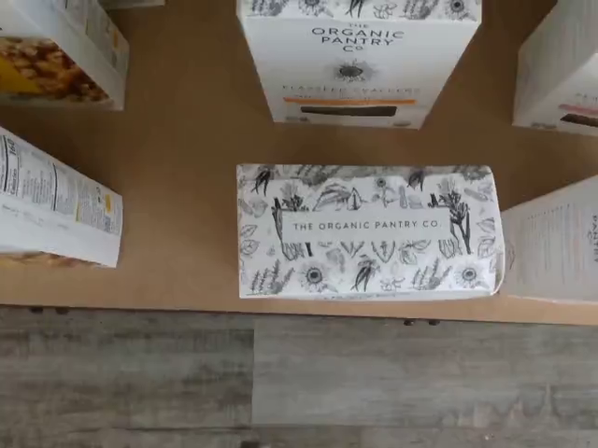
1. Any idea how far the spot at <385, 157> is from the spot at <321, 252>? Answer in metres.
0.22 m
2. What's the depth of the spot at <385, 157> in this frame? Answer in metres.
0.46 m
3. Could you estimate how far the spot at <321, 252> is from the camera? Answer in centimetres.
26 cm
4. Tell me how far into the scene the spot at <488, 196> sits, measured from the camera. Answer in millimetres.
254 mm
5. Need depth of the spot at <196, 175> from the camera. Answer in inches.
18 in
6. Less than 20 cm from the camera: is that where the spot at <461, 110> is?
no
